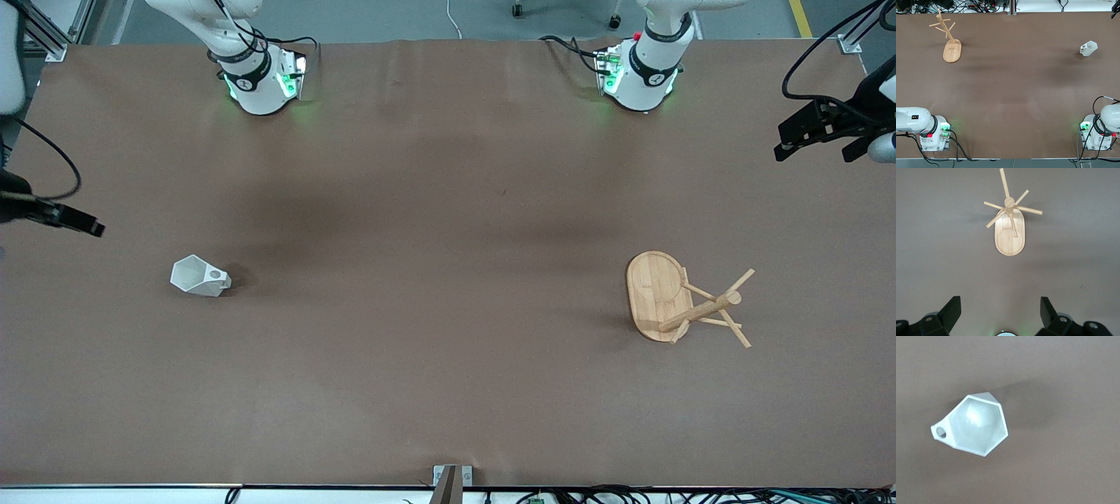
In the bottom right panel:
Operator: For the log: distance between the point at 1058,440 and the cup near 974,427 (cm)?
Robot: 14.5 centimetres
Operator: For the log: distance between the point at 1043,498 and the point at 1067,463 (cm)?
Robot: 7.9 centimetres
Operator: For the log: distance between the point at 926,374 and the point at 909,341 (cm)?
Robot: 5.9 centimetres
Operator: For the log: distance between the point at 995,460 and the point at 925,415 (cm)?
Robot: 14.4 centimetres
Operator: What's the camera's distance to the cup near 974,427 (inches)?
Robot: 18.9 inches
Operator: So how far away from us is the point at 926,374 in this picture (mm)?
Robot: 473 millimetres
